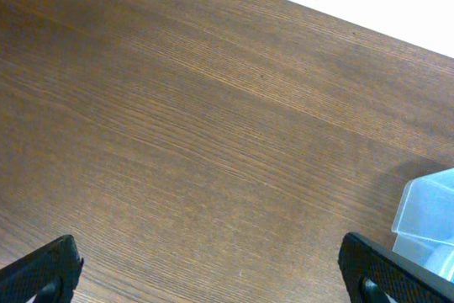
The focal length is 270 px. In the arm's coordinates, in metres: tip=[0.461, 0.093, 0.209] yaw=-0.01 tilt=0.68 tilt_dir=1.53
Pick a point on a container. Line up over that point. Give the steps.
Container: pixel (436, 223)
Spot straight below the gripper: (206, 226)
Error right in the image ≈ 0.260 m
Error up in the image ≈ 0.005 m
Image right, in the arm's axes = (cos(yaw), sin(yaw)) = (cos(-0.01), sin(-0.01)) = (1.000, -0.010)
Image up, in the arm's axes = (-sin(yaw), cos(yaw)) = (0.010, 1.000)
Move = error right × image right + error up × image up = 0.260 × (1.000, -0.010) + 0.005 × (0.010, 1.000) = (0.260, 0.002) m
Target = tip + move = (0.461, 0.093) + (0.260, 0.002) = (0.721, 0.095) m
Distance to move = √(0.260² + 0.002²) = 0.260 m
Lined up before the move (within 0.02 m)? 0.260 ≥ 0.02, so no
